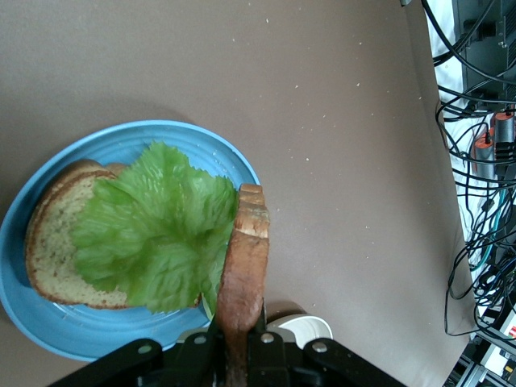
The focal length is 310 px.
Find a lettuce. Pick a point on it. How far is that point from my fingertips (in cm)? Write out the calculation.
Where the fingertips would meet: pixel (241, 315), depth ≈ 16.4 cm
Lettuce: pixel (151, 233), depth ≈ 22.3 cm
Forward = object depth − fingertip depth = 22.3 − 16.4 = 5.9 cm
Right of the fingertips ≈ -6.8 cm
Down from the fingertips ≈ -3.6 cm
Total distance = √(forward² + right² + down²) = √(5.9² + (-6.8)² + (-3.6)²) = 9.7 cm
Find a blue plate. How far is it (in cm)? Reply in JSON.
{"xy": [79, 332], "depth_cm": 23.7}
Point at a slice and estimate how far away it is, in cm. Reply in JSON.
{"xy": [54, 277], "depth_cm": 20.2}
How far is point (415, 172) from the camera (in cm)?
48.7
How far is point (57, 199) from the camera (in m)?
0.190
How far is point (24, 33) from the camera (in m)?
0.178
